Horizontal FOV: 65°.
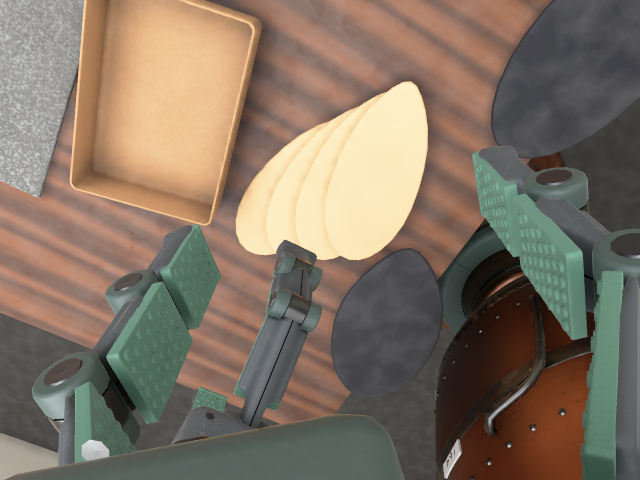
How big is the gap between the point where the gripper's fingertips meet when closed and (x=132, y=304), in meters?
0.070

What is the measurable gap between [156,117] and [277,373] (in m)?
0.451

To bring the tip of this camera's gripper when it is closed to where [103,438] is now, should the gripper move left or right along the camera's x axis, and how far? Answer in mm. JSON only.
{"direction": "left", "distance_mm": 52}

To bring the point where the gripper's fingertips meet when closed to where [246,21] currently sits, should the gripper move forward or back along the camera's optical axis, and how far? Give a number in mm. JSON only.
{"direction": "forward", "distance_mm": 330}

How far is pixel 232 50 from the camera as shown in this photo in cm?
56.9

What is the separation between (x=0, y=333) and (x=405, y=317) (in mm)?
1606

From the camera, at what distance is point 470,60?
22.48 inches

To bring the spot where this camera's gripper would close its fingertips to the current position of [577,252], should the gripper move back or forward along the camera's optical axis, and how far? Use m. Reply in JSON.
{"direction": "back", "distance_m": 0.066}

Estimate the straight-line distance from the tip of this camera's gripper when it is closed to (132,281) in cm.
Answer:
6.8

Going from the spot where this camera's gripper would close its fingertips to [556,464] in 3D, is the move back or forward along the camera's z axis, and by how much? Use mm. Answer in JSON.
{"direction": "forward", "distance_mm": 253}

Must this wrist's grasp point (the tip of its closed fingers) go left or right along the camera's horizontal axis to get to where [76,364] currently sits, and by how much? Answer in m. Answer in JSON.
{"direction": "left", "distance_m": 0.065}

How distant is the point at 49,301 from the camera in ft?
2.426

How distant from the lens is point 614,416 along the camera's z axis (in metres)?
0.070

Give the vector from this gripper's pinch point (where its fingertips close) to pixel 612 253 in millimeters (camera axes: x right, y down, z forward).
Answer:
(53, 4, -71)

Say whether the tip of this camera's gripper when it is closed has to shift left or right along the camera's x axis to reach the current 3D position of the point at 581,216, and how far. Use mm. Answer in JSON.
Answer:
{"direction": "right", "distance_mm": 56}

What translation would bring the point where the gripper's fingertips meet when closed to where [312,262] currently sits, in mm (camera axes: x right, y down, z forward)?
(-11, 16, 151)

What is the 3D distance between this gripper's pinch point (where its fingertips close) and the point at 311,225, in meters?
0.480

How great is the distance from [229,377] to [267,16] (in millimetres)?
535

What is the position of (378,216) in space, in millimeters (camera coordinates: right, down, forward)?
(75, -30, 637)

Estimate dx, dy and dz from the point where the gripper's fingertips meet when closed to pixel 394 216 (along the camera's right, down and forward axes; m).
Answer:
(0.089, -0.028, 0.465)
